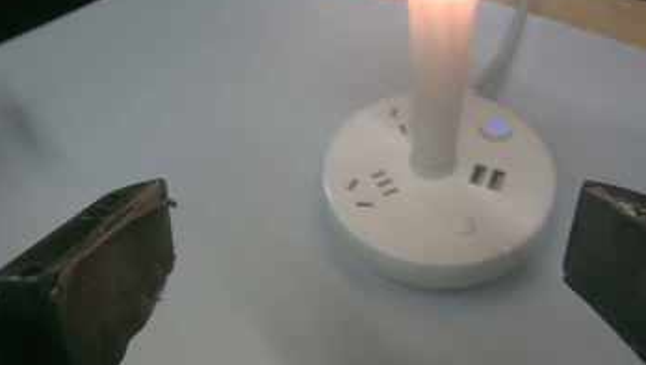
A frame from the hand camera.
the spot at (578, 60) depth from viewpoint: 281 mm
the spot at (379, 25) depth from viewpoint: 343 mm
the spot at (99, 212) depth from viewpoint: 76 mm
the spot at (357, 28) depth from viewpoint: 343 mm
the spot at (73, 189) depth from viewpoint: 274 mm
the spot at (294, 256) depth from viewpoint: 218 mm
